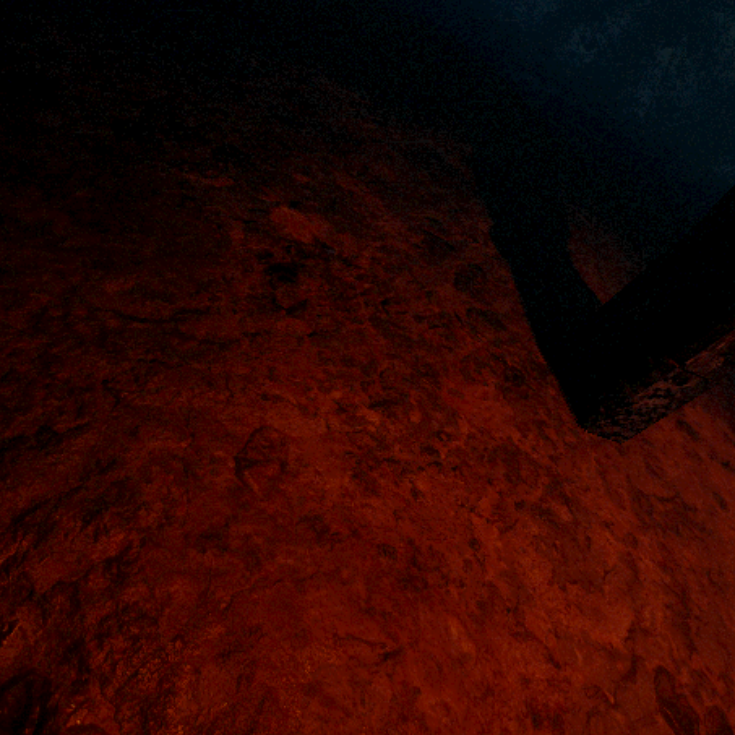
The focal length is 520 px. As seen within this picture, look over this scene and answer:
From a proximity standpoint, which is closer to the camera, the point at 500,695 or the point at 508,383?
the point at 500,695

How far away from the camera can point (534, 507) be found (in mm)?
1807

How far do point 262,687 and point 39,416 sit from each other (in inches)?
30.3

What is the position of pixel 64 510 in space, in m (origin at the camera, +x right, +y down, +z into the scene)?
(-0.64, 0.30, 1.04)

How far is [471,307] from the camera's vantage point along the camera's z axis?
2.51 metres

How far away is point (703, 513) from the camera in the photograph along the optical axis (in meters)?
2.32

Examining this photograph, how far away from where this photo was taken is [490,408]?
6.77 feet

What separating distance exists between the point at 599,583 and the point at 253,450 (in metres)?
1.19

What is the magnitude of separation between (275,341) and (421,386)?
1.88 ft

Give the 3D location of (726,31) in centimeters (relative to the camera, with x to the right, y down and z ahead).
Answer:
(502, -474, 779)

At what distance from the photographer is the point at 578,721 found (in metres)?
1.37

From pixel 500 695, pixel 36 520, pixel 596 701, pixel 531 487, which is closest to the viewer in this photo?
pixel 36 520

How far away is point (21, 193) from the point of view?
1559 mm

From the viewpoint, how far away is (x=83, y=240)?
5.17 feet

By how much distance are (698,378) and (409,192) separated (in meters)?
1.69

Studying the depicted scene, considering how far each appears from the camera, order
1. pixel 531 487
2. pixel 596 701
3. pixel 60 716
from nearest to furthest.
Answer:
1. pixel 60 716
2. pixel 596 701
3. pixel 531 487

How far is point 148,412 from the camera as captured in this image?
4.23 feet

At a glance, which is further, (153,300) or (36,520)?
(153,300)

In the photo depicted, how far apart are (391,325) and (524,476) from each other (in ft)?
2.45

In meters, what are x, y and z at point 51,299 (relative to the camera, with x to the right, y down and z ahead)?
(-0.89, -0.19, 1.38)

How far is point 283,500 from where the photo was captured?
1.30m

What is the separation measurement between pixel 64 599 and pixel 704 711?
179 centimetres

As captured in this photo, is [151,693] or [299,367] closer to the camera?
[151,693]
